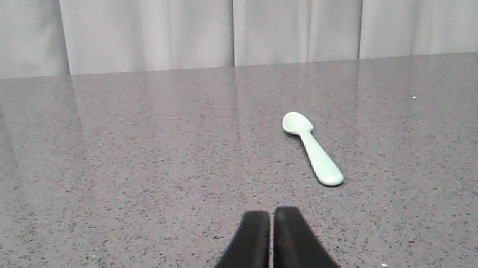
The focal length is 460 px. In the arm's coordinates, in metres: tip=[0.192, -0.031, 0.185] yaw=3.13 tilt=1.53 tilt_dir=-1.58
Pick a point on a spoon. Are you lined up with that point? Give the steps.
Spoon: pixel (313, 148)
Going straight down, the gripper lands: below the picture
Offset right in the picture ≈ 0.052 m
Offset up in the picture ≈ 0.302 m
Picture right, in the arm's axes = (cos(yaw), sin(yaw)) = (cos(3.13), sin(3.13)) = (-1.000, 0.012)
Picture up, in the arm's axes = (-sin(yaw), cos(yaw)) = (-0.012, -1.000)
Move = offset right × picture right + offset up × picture up = 0.052 × (-1.000, 0.012) + 0.302 × (-0.012, -1.000) = (-0.056, -0.301) m
Target = tip + move = (0.192, -0.031) + (-0.056, -0.301) = (0.136, -0.332) m
Length of the move = √((-0.056)² + (-0.301)²) = 0.306 m
Lined up (within 0.02 m)? 0.306 ≥ 0.02, so no
